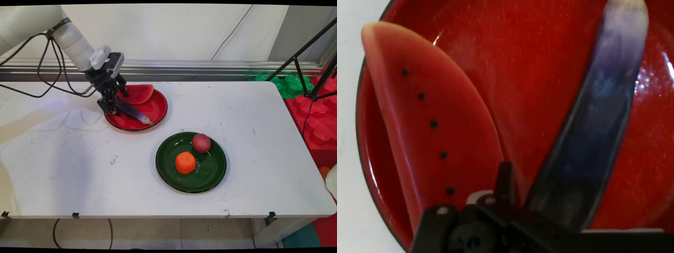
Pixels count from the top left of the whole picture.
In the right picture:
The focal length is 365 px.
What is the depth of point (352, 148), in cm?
27.4
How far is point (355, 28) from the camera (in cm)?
27.9
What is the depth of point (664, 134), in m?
0.23
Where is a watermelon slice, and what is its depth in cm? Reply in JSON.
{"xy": [429, 126], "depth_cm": 19.3}
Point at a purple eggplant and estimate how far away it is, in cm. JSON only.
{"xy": [598, 126], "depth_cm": 20.8}
